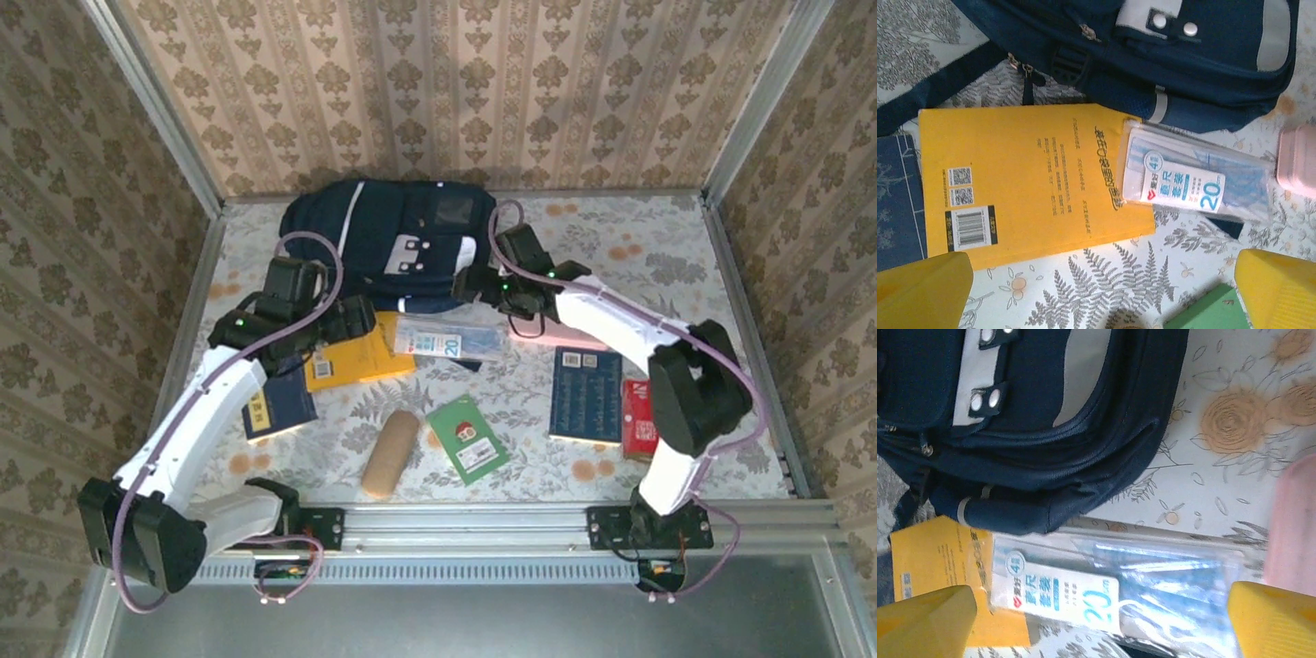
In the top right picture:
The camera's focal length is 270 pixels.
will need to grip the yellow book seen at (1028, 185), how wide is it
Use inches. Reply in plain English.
The breadth of the yellow book seen at (1028, 185) is about 6.8 inches.

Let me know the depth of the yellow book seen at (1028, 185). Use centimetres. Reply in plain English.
The range from the camera to the yellow book seen at (1028, 185) is 24.5 centimetres.

